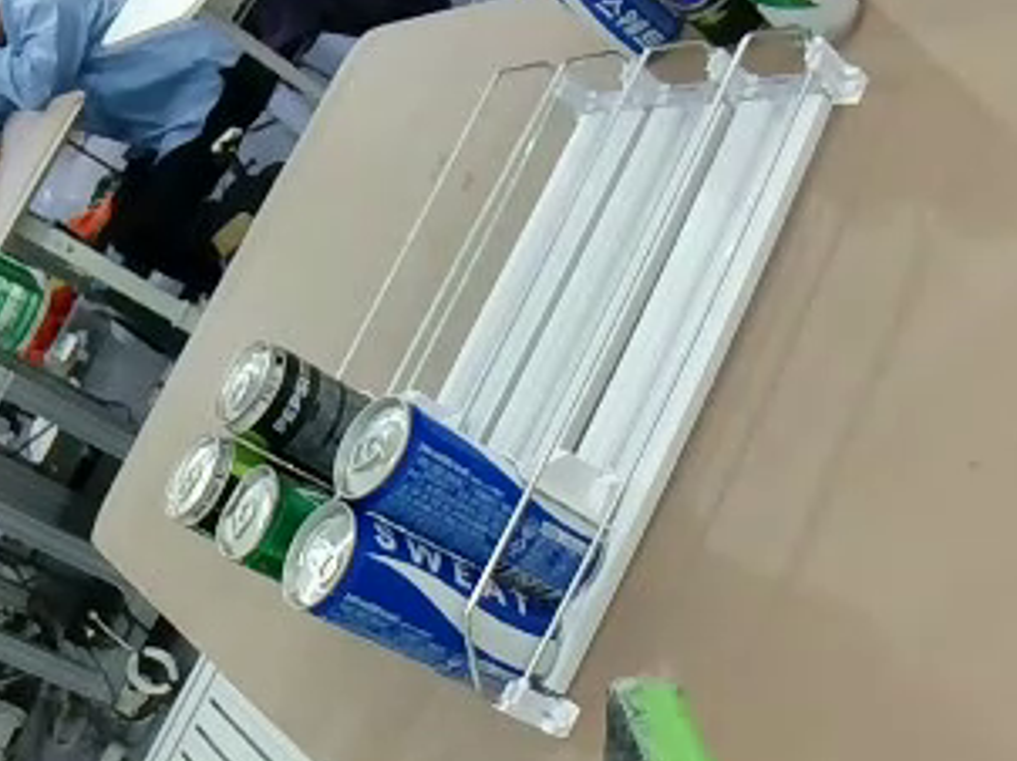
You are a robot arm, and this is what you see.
Q1. 80 mm wide hole, the blue can at (372, 580) pass or not
(Y/N)
A1. Y

Q2. depth from camera for the blue can at (372, 580)
Measure in millimetres.
A2. 534

Q3. dist the blue can at (372, 580) to the rack at (574, 331), in millimetres?
A3. 238

Q4. Is it the rack at (574, 331) or the green can at (260, 523) that's closer to the camera?
A4. green can

Q5. The blue can at (372, 580) length, in millimetres?
A5. 126

